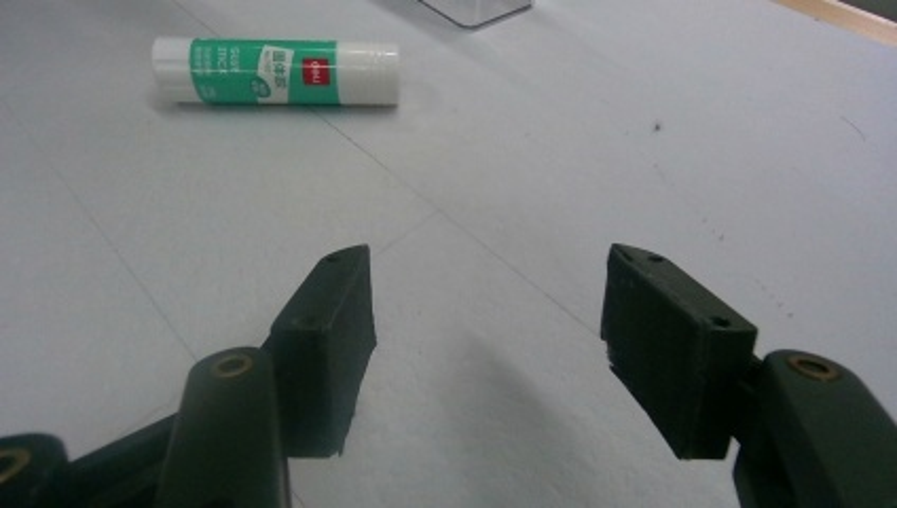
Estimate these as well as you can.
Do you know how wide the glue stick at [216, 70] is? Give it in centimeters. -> About 2.4 centimeters, judging by the image.
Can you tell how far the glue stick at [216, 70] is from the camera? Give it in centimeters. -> I'd say 18.0 centimeters.
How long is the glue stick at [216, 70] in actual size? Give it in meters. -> Roughly 0.094 meters.
